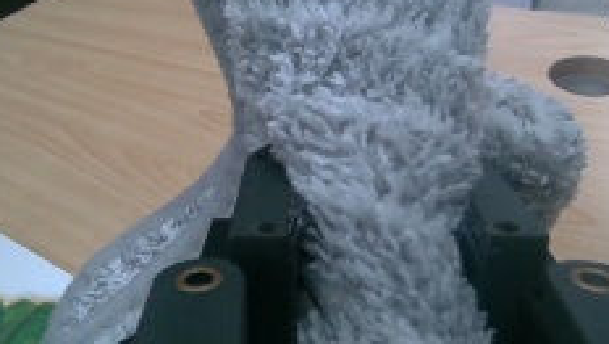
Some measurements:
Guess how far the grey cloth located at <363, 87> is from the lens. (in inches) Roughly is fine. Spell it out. three inches
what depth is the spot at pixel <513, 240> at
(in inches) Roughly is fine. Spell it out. three inches
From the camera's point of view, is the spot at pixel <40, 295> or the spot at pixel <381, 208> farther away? the spot at pixel <40, 295>
